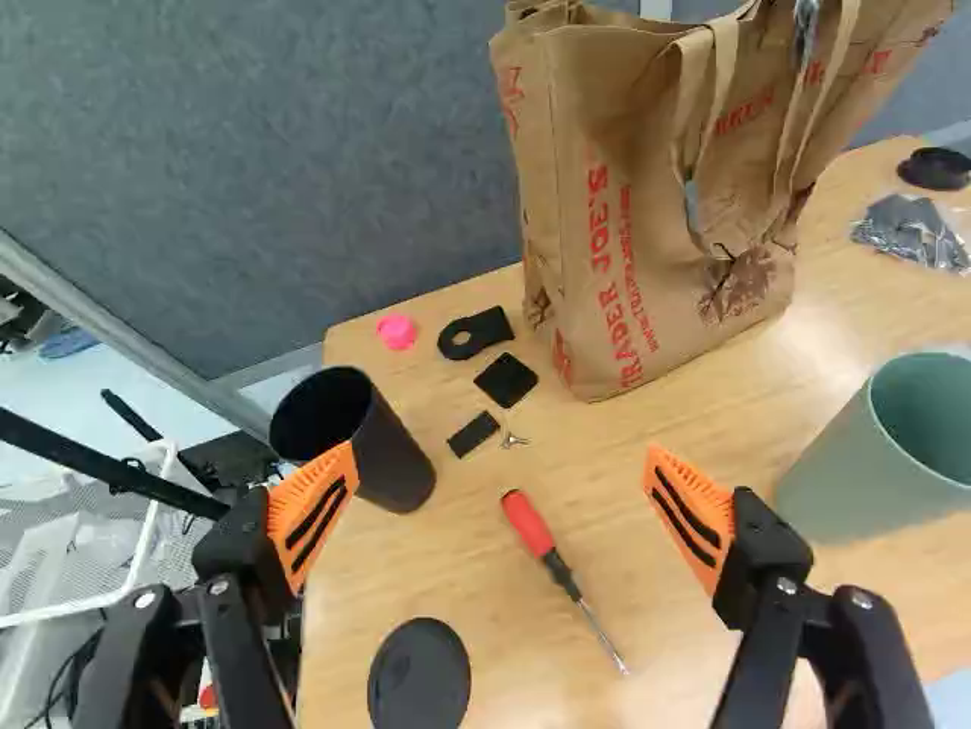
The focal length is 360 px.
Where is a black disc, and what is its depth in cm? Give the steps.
Position in the image: (417, 675)
Endpoints: (370, 672), (469, 672)
Span in the image = 469 - 370 = 99 px
True span ≈ 9.0 cm
Distance = focal length × true span / span in the image = 360 × 9.0 / 99 = 32.7 cm
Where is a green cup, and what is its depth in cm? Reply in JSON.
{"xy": [886, 450], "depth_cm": 19.1}
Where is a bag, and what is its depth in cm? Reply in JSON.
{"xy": [607, 211], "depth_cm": 30.0}
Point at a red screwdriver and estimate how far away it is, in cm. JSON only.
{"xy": [549, 553], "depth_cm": 33.2}
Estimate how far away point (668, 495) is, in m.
0.156
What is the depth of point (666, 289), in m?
0.367
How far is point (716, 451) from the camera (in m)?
0.366
